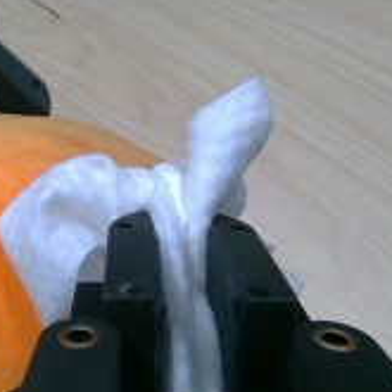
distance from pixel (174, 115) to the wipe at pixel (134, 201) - 212 millimeters
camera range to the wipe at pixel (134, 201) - 99 millimeters
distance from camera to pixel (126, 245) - 84 millimeters
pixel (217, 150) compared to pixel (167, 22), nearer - pixel (217, 150)
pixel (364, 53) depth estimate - 340 millimeters
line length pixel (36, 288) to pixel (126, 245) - 20 millimeters
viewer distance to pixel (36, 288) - 90 millimeters
